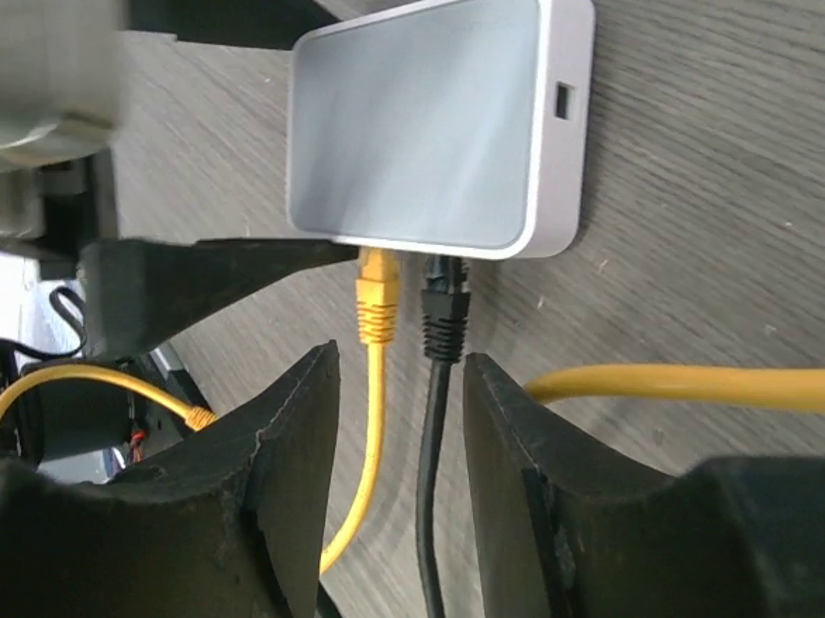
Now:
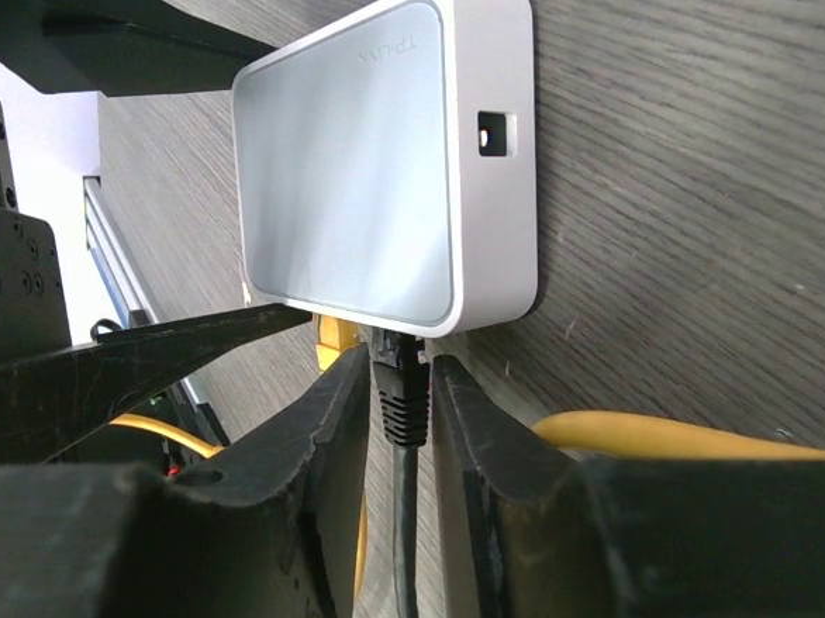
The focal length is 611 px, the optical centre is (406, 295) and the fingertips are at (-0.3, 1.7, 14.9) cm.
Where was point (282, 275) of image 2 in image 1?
[335, 214]
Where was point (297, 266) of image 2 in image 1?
[354, 206]
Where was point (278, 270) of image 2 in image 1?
[330, 211]
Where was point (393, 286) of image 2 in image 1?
[467, 223]
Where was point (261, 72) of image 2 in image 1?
[331, 36]
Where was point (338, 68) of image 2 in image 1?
[422, 37]
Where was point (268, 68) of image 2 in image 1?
[340, 33]
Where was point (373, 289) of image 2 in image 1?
[439, 221]
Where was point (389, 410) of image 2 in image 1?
[433, 330]
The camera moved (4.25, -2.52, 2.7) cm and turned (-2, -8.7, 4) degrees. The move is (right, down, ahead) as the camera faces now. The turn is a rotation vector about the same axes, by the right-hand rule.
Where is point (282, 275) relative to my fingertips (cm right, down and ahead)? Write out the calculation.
Same point in image 1: (335, 214)
Lens distortion: small
Corrected for the turn = (335, 214) rotated by (2, 8.7, -4) degrees = (422, 195)
Shift in x = 422 − 282 = 140 px
Pixels from centre = 422 − 406 = 16 px
Depth = (focal length × move right − pixels from centre × move ahead) / shift = (611 × 4.25 − 16 × 2.7) / 140 = (2596.75 − 43.2) / 140 = 2553.55 / 140 = 18.2 cm
Right of the camera = (x − centre x) × depth / focal length = (282 − 406) × 18.2 / 611 = -3.7 cm
Down from the camera = (y − centre y) × depth / focal length = (275 − 295) × 18.2 / 611 = -0.6 cm
Offset = (right, down, depth) − fingertips = (-3.7, -0.6, 18.2) − (-0.3, 1.7, 14.9) = (-3.4, -2.3, 3.3) cm
Is that point where the fingertips would close? no
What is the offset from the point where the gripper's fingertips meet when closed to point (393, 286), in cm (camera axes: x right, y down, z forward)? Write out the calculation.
Same point in image 1: (467, 223)
Lens distortion: small
Corrected for the turn = (467, 223) rotated by (2, 8.7, -4) degrees = (557, 192)
Shift in x = 557 − 393 = 164 px
Pixels from centre = 557 − 406 = 151 px
Depth = (focal length × move right − pixels from centre × move ahead) / shift = (611 × 4.25 − 151 × 2.7) / 164 = (2596.75 − 407.7) / 164 = 2189.05 / 164 = 13.3 cm
Right of the camera = (x − centre x) × depth / focal length = (393 − 406) × 13.3 / 611 = -0.3 cm
Down from the camera = (y − centre y) × depth / focal length = (286 − 295) × 13.3 / 611 = -0.2 cm
Offset = (right, down, depth) − fingertips = (-0.3, -0.2, 13.3) − (-0.3, 1.7, 14.9) = (0.0, -1.9, -1.6) cm
Is that point where the fingertips would close? no
